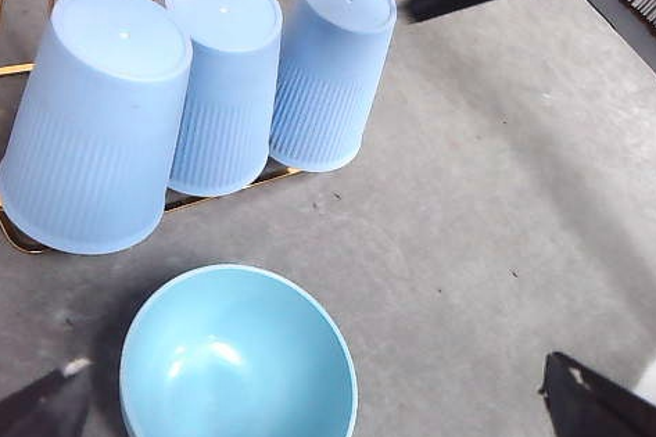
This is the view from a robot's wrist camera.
(1) What's the approach-axis offset to the bowl at (240, 382) from the fingertips, in m? Roughly is fine.
Solution: about 0.19 m
(2) The gripper must shift which way to line up with the bowl at (240, 382), left or right?
Solution: left
